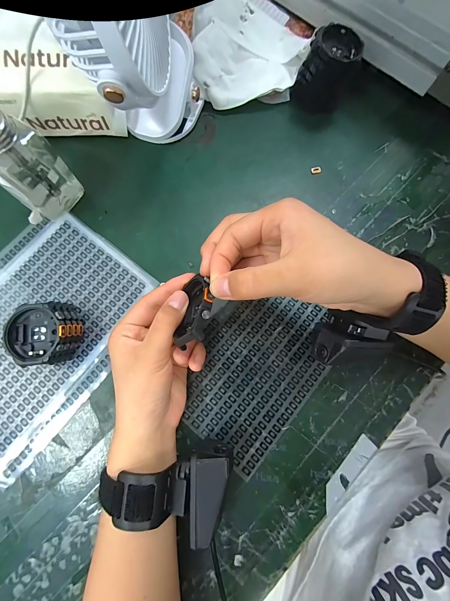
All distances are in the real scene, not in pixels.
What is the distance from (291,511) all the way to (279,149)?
0.382 m

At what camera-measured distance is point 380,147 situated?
32.0cm

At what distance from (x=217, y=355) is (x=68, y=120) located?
311 mm

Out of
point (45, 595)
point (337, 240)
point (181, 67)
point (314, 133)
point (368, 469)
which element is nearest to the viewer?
point (337, 240)

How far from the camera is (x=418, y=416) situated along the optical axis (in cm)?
94.2

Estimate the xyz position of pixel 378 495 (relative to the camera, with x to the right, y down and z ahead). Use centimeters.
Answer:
(20.3, 25.8, 34.4)

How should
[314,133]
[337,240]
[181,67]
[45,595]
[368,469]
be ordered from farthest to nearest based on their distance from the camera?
[368,469] → [314,133] → [181,67] → [45,595] → [337,240]

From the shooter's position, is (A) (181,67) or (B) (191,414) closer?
(B) (191,414)

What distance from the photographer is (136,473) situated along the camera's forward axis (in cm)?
18.8

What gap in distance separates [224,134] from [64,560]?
462 mm

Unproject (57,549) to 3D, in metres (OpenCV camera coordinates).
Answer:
(-0.144, 0.214, 0.224)

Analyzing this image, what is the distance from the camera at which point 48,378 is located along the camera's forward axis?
0.818 ft

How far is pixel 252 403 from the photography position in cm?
24.9

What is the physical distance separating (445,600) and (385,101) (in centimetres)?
52.1

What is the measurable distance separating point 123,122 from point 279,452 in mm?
384

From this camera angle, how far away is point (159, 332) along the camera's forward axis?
0.613ft

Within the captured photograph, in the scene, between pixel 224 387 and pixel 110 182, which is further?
pixel 110 182

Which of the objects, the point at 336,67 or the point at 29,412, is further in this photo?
the point at 336,67

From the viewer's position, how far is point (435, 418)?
36.97 inches

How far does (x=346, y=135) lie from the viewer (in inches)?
12.86

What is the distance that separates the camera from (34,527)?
0.228m

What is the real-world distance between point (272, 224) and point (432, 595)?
1.107 feet

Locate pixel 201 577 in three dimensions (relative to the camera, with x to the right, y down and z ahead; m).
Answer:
(-0.020, 0.233, 0.219)
